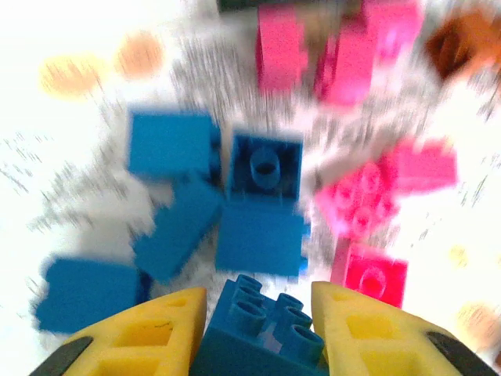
With the gripper opened to 7 cm, will one of the loose blue legos fit between the fingers? Reply YES or NO.

YES

What's the range from the camera to the loose blue legos? [cm] Just the number.

13.9

